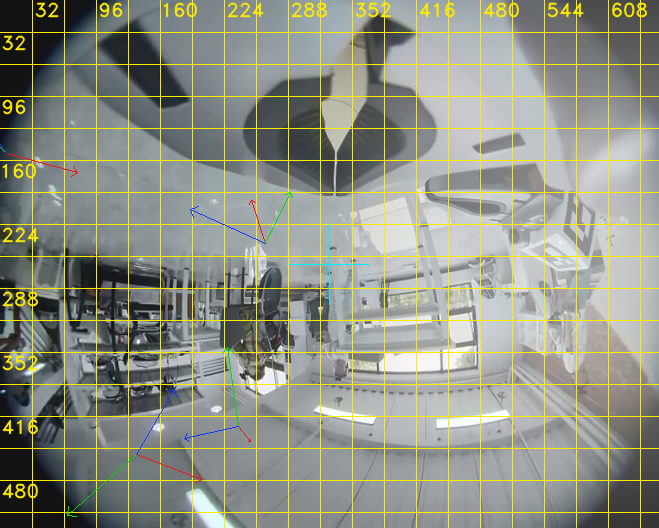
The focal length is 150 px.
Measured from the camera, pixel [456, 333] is 10.4 feet away.
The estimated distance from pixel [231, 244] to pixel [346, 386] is 15.3 feet.
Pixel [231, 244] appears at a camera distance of 3.1 feet.
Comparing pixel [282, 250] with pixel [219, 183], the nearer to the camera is pixel [219, 183].
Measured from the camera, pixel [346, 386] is 12.6 feet away.
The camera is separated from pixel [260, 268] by 5.4 feet.
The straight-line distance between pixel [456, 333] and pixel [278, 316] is 13.7 feet.
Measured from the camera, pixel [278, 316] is 5.2 feet away.
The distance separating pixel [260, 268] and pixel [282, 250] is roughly 2.1 feet.
